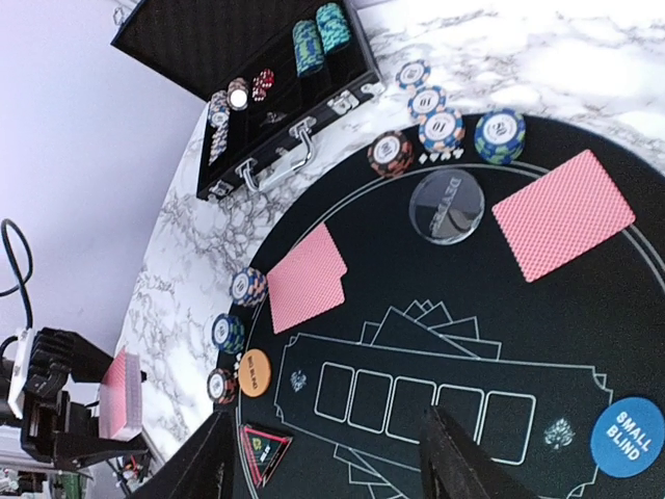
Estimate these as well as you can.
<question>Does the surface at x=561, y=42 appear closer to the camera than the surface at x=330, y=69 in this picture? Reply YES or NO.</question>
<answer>YES.</answer>
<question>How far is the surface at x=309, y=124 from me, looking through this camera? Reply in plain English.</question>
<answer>Seen from the camera, the surface at x=309, y=124 lies at a depth of 383 mm.</answer>
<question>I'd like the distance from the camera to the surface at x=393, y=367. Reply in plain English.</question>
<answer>The surface at x=393, y=367 appears at a camera distance of 257 mm.</answer>
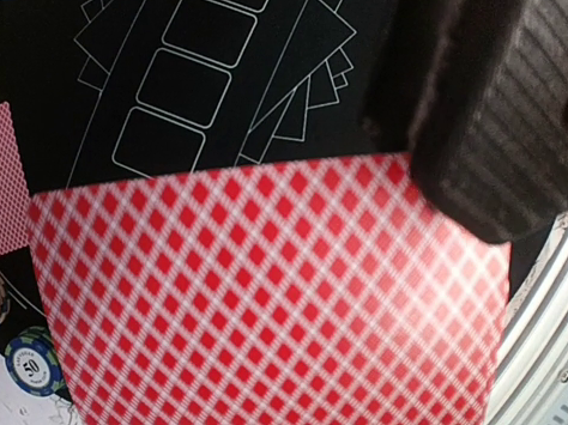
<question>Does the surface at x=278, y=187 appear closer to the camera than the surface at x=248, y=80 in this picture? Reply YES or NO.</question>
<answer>YES.</answer>
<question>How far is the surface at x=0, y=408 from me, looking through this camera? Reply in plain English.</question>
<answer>Seen from the camera, the surface at x=0, y=408 lies at a depth of 221 mm.</answer>
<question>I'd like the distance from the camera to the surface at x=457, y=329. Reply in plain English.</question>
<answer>The surface at x=457, y=329 appears at a camera distance of 50 mm.</answer>
